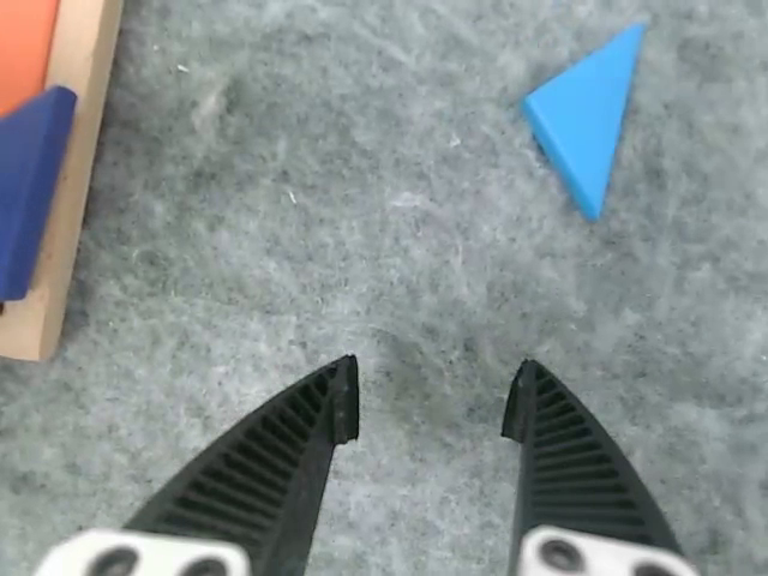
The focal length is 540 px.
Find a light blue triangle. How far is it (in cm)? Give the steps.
Position in the image: (588, 121)
Endpoints: (523, 100), (621, 123)
Span in pixels = √((621 - 523)² + (123 - 100)²) = 101 px
Physical span ≈ 2.4 cm
Distance = focal length · physical span / span in pixels = 540 · 2.4 / 101 = 12.8 cm
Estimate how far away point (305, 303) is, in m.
0.139
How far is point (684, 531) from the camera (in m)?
0.149
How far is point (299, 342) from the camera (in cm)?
13.9
